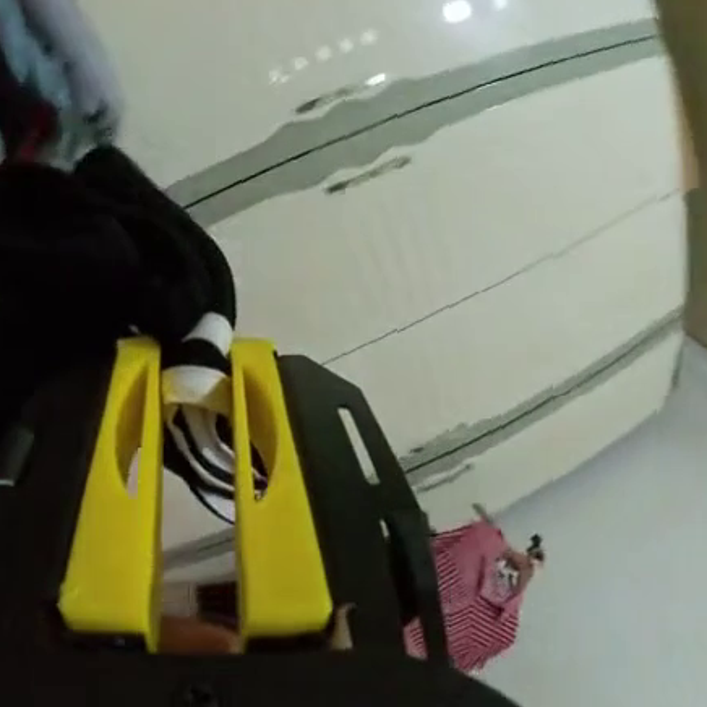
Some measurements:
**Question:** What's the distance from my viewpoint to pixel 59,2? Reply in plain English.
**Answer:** The camera is separated from pixel 59,2 by 0.582 m.

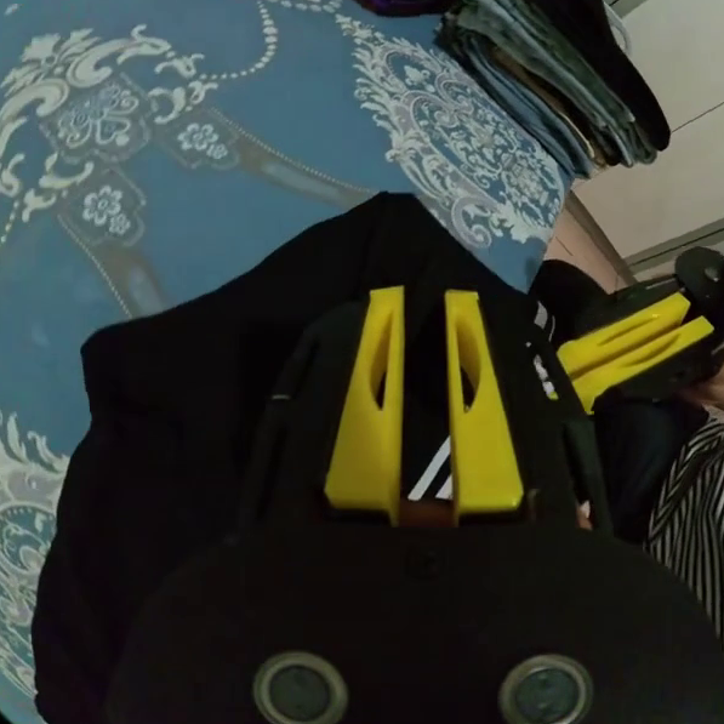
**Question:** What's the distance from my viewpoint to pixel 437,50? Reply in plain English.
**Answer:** The camera is separated from pixel 437,50 by 0.518 m.

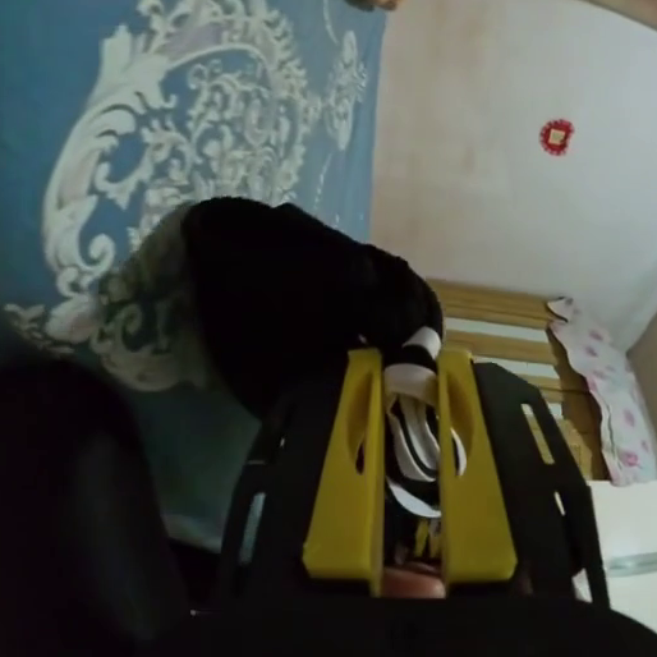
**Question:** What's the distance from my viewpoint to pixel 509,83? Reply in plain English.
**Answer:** The camera is separated from pixel 509,83 by 2.249 m.

